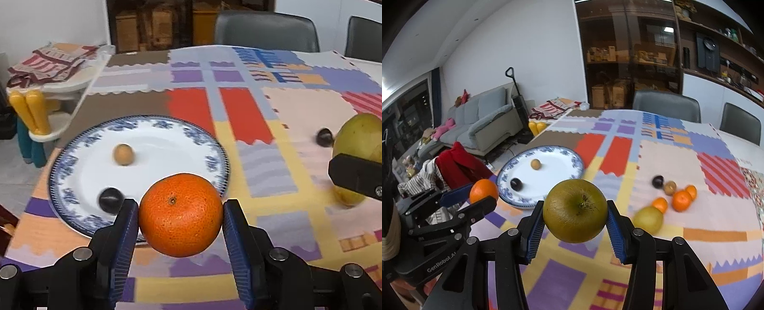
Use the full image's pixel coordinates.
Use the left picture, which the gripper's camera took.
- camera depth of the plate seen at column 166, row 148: 34 cm
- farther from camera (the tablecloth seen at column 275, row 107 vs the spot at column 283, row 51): The spot at column 283, row 51
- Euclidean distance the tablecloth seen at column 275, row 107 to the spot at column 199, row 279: 33 cm
